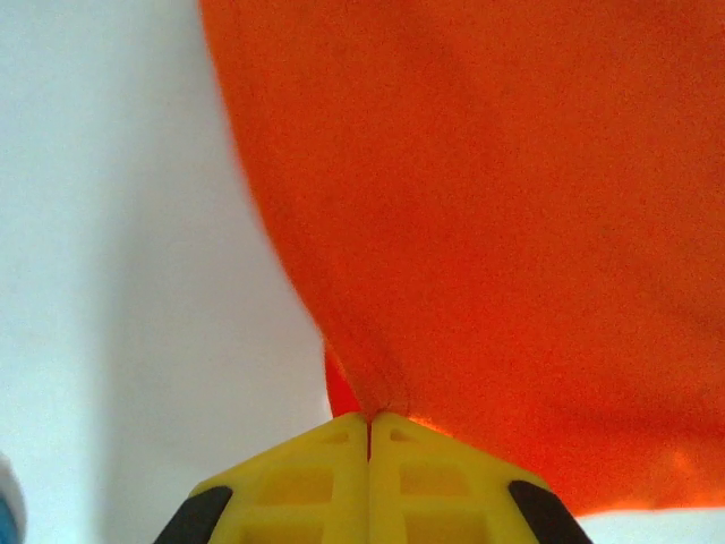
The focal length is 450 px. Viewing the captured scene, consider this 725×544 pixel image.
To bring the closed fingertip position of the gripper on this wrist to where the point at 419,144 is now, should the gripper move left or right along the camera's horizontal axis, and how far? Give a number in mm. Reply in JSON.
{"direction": "right", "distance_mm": 24}

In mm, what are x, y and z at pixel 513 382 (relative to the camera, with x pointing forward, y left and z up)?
(222, -75, -55)

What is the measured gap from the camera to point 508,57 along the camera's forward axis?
19.2cm

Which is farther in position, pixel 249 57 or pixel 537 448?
pixel 537 448

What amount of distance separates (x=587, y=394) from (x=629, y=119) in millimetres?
131

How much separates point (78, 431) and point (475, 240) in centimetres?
23.5

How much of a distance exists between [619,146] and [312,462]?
0.199 meters

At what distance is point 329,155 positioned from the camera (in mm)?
206

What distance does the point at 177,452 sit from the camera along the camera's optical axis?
0.803 feet

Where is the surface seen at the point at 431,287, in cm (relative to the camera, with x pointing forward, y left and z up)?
(21.5, -3.3, -0.8)

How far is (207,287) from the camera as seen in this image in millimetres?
223

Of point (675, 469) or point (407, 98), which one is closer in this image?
point (407, 98)

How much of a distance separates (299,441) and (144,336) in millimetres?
182

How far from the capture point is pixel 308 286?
0.220 meters

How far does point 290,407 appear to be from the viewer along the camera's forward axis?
0.237 m

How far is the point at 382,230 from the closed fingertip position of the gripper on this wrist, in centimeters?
12.9

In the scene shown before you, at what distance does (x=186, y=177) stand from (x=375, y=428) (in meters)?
0.171

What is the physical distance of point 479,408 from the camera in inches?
8.84

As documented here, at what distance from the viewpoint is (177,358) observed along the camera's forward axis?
0.232 metres

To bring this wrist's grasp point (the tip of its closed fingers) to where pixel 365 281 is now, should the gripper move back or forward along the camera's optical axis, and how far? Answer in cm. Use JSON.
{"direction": "forward", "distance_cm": 12.2}

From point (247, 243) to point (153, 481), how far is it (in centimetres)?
14.9

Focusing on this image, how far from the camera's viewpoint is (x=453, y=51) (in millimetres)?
191

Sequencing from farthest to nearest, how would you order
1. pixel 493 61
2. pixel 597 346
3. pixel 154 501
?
pixel 154 501, pixel 597 346, pixel 493 61

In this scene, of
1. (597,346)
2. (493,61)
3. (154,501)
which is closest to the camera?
(493,61)

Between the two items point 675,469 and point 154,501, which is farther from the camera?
point 154,501

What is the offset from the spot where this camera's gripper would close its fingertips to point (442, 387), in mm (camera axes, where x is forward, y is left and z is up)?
(130, -38, -23)

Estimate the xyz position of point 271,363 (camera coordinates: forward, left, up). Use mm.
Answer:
(232, 48, -48)
